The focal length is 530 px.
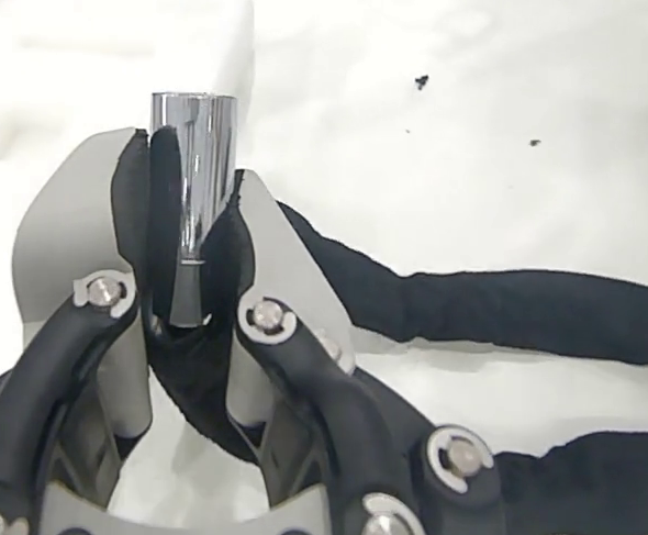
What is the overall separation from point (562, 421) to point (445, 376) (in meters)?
0.044

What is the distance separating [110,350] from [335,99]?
0.276m

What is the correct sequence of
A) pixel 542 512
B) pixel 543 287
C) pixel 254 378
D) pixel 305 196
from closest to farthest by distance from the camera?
pixel 254 378 < pixel 542 512 < pixel 543 287 < pixel 305 196

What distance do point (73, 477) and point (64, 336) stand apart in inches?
0.78

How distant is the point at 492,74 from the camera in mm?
348

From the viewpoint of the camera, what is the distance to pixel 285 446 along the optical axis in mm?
85

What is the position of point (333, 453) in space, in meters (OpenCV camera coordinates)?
(0.001, 0.024, 0.073)

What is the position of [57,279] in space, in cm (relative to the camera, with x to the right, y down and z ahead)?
(-4.4, 0.3, 8.2)

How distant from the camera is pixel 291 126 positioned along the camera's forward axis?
310mm

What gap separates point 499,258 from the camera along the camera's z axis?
0.893ft

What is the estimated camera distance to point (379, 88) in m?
0.334

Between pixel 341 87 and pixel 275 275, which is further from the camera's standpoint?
pixel 341 87

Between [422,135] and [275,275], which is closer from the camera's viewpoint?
[275,275]

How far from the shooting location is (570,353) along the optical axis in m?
0.235

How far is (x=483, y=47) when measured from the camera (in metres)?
0.363

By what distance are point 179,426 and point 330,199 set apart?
0.444 feet

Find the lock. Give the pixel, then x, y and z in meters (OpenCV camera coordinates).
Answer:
(192, 179), at (-0.028, -0.018, 0.110)

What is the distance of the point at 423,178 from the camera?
0.295m
